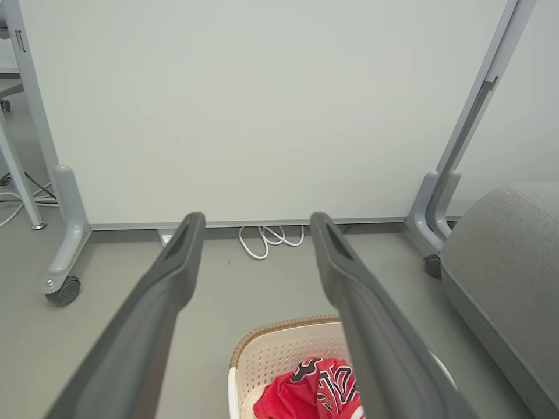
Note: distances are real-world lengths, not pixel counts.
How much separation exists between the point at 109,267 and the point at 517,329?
2.799 feet

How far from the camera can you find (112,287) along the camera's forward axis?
25.29 inches

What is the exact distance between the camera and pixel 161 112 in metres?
0.576

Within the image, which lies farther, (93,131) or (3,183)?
(3,183)

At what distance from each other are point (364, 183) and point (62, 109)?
723mm

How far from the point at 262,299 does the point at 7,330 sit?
0.517 meters

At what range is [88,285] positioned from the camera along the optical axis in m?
0.636

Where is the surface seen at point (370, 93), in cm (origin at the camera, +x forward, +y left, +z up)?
(64.7, -20.5, 26.4)

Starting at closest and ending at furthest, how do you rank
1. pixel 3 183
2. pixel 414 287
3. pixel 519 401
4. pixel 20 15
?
pixel 20 15 → pixel 519 401 → pixel 414 287 → pixel 3 183

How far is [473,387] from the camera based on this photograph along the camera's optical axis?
0.565m

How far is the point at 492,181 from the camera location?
88.9cm

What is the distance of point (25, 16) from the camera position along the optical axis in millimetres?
437

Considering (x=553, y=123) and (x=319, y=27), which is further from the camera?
(x=553, y=123)

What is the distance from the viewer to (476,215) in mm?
607

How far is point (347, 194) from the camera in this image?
2.629 ft

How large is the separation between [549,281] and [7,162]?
1150 mm

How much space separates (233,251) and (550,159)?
3.318 feet

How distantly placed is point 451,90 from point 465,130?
0.441 ft

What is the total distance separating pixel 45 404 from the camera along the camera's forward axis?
0.437 meters

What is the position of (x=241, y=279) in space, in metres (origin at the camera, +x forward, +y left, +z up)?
(0.717, 0.095, -0.174)

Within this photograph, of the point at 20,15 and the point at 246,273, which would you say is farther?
the point at 246,273

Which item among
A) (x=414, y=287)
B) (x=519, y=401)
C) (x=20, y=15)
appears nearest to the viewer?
(x=20, y=15)

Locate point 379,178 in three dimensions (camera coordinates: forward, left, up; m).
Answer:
(0.794, -0.275, 0.086)
